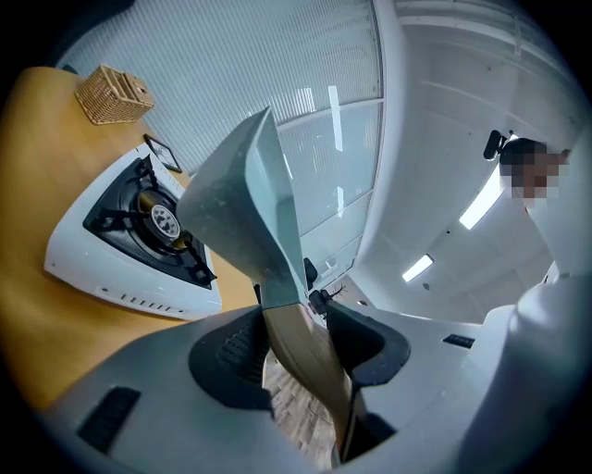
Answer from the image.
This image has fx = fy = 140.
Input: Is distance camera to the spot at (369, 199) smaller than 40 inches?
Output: no
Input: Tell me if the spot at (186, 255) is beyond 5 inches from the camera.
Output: yes
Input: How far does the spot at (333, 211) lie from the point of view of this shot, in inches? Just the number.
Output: 60.8
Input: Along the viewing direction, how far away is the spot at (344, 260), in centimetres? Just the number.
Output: 304.7
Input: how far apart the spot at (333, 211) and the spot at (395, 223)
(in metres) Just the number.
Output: 1.813
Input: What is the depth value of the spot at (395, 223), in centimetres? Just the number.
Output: 246.7
